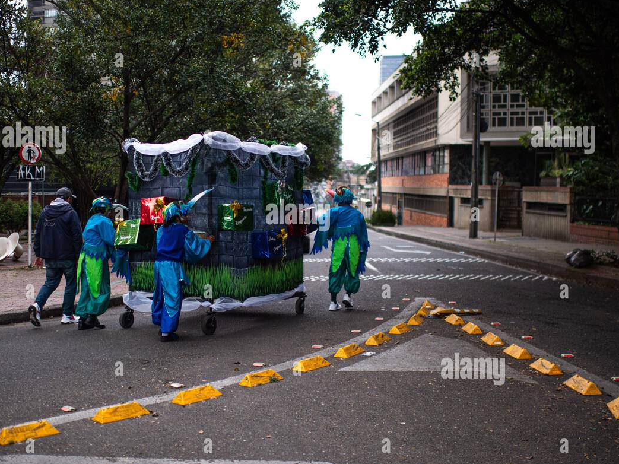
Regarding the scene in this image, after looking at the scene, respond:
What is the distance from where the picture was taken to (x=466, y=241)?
29.1 metres

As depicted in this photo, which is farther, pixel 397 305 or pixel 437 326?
pixel 397 305

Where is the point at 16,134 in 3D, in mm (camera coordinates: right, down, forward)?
(-7590, -2527, 17369)

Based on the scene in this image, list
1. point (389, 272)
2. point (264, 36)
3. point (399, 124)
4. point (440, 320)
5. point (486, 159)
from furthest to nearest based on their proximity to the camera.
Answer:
point (399, 124) > point (486, 159) > point (264, 36) > point (389, 272) > point (440, 320)

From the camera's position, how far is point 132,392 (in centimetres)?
595

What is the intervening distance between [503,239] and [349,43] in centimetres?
1660

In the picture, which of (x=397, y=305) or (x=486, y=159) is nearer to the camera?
(x=397, y=305)

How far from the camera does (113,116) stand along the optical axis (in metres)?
18.0

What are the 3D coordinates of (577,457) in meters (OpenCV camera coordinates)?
(1.77, 1.49, 4.48)

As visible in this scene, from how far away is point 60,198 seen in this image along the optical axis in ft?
30.9

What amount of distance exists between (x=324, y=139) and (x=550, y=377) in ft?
80.9

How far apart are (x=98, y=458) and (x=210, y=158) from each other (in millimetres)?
5187

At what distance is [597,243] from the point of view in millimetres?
24491

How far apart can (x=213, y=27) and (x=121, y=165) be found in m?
4.38

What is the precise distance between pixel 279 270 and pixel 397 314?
6.34 feet

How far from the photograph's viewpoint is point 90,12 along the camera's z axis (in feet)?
61.1

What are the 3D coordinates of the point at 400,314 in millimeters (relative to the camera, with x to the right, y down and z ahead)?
(1380, 1243, 10194)

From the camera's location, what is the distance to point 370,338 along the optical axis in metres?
8.06

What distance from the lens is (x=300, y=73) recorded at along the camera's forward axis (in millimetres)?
29286

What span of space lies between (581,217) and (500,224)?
47.2 ft

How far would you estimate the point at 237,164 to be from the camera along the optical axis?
29.9ft

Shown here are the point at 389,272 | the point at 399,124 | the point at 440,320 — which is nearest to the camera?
the point at 440,320

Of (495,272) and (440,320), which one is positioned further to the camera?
(495,272)
